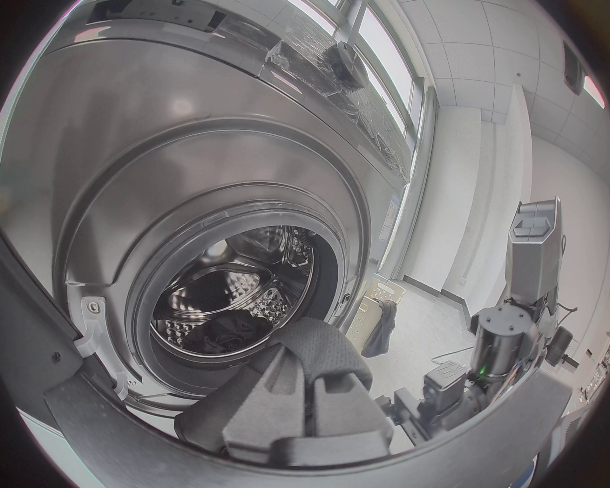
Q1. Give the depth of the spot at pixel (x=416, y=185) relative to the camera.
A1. 171 centimeters

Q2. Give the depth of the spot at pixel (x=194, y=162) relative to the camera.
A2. 10 centimeters

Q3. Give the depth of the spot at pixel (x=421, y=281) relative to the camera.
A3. 190 centimeters

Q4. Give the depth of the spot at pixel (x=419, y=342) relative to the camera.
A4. 90 centimeters

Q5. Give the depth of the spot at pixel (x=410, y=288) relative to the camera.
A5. 189 centimeters

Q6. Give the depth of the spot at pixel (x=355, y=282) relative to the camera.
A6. 35 centimeters

